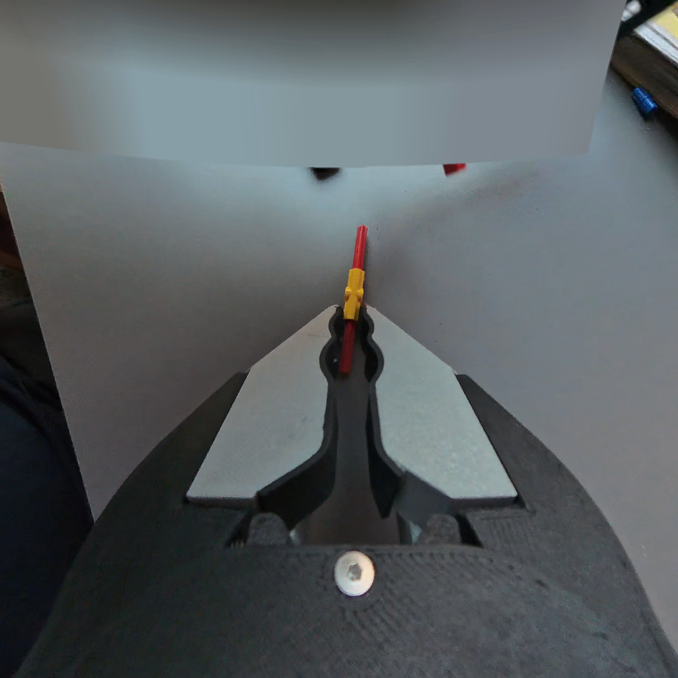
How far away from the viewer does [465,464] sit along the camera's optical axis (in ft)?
0.227

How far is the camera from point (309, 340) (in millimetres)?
111

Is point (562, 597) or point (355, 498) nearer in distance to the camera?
point (562, 597)

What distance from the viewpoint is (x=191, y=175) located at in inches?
6.84

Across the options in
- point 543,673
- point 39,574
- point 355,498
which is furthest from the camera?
point 39,574

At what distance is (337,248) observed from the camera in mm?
163

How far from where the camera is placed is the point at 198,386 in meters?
0.150

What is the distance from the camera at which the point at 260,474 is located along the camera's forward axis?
6.9 cm

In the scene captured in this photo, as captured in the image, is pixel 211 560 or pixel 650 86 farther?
pixel 650 86

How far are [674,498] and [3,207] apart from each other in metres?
1.097

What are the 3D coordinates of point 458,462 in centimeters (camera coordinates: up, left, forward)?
(-2.6, -2.5, 7.0)

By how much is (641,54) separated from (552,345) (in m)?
0.160

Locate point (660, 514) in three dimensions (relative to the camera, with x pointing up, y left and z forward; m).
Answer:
(-0.072, -0.132, 0.131)

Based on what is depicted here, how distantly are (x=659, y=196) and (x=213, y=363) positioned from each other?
23.2 cm

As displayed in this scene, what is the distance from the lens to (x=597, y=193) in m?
0.164

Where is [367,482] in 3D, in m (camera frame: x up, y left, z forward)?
(-0.060, -0.012, 0.139)

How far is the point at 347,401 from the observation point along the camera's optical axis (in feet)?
0.480

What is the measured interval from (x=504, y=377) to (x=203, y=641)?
0.456ft

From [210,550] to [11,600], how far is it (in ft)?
0.579

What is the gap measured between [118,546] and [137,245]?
147mm

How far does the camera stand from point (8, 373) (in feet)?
0.810

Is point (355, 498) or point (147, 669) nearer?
point (147, 669)

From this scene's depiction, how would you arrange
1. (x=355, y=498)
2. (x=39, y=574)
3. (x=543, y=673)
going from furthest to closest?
(x=39, y=574), (x=355, y=498), (x=543, y=673)
